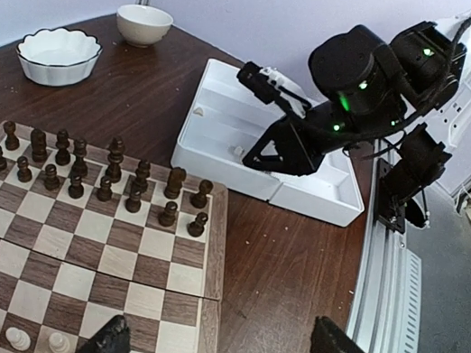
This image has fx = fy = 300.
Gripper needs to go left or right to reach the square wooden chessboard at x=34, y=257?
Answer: That's left.
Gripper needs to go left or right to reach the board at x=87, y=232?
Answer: That's left.
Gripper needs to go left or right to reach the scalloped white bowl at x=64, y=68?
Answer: That's left.
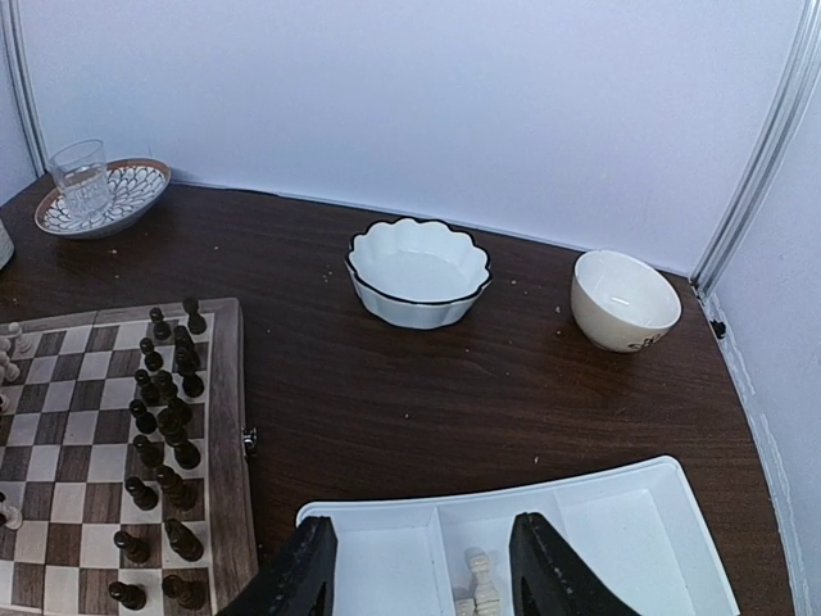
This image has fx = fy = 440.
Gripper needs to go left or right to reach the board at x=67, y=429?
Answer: That's left.
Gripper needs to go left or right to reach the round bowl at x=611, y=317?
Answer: That's right.
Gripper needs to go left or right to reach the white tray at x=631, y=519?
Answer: That's right.
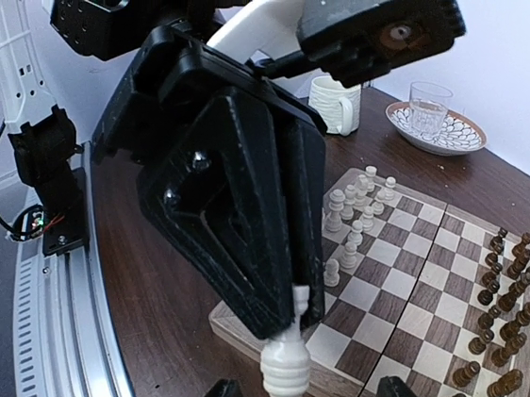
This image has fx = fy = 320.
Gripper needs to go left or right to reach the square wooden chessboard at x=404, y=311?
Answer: That's right.
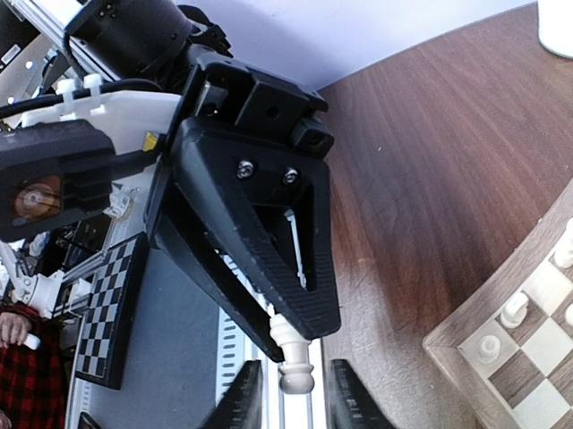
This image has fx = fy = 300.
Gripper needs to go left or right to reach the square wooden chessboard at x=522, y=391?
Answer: That's right.
